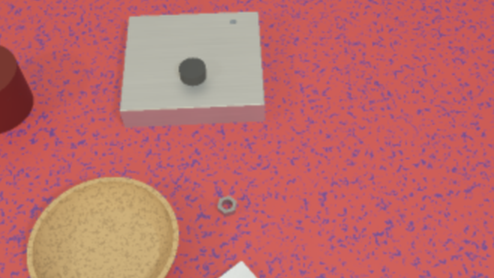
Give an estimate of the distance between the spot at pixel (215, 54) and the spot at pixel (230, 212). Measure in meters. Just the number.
0.106
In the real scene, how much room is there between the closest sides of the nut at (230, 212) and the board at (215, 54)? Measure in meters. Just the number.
0.054
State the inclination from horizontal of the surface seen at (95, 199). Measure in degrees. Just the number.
54
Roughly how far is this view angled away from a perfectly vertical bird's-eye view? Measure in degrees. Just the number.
35
